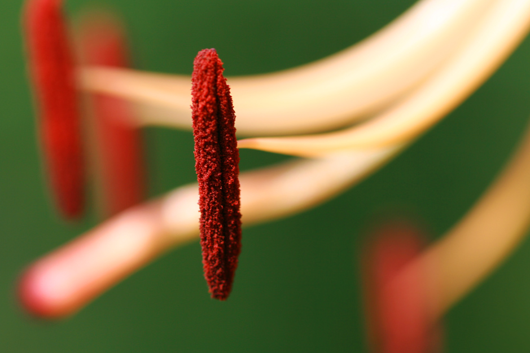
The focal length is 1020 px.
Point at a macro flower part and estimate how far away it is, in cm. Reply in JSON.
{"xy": [217, 172], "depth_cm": 6.7}
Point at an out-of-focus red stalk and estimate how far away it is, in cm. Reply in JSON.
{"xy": [54, 93], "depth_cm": 8.3}
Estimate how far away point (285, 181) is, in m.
0.085
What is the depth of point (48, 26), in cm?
8.1
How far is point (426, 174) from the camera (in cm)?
9.6
